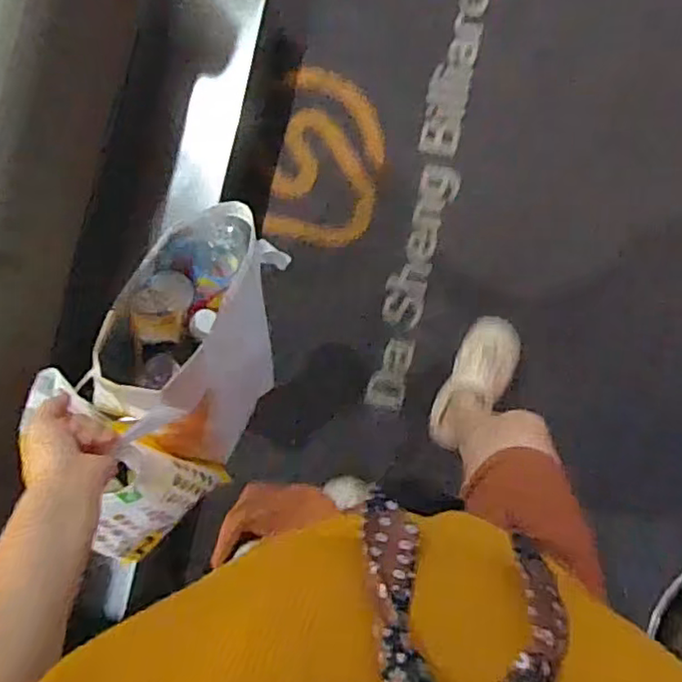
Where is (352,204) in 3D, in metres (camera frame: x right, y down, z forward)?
(0.026, -0.312, 1.388)

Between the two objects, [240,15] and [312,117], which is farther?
[312,117]

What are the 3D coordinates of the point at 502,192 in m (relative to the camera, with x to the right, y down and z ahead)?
(0.362, -0.341, 1.394)

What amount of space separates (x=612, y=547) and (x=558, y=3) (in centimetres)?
116.9

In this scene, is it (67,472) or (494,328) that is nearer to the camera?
(67,472)

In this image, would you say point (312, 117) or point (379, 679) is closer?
point (379, 679)

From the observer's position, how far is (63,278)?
117.5 centimetres

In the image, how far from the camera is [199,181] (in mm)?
1245

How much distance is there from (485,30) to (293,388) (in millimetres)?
900

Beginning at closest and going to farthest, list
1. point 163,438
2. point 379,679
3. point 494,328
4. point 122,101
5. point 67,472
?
point 379,679
point 67,472
point 163,438
point 122,101
point 494,328

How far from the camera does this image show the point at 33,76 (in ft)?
2.841

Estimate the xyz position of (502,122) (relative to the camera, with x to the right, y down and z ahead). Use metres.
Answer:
(0.360, -0.494, 1.368)

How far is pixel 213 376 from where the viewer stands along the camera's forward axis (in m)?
0.796

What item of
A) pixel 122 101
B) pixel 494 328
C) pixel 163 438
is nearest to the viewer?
pixel 163 438

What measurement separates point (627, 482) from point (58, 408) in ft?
3.915

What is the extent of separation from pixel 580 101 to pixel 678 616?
987 mm

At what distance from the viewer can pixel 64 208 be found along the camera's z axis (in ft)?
3.527

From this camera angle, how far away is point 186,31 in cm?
118.4

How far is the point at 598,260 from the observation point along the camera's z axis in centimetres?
136.8

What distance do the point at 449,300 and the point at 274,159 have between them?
1.654ft

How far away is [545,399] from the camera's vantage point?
1439 mm

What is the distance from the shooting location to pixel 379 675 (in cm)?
24.5

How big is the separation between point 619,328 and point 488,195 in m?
0.403
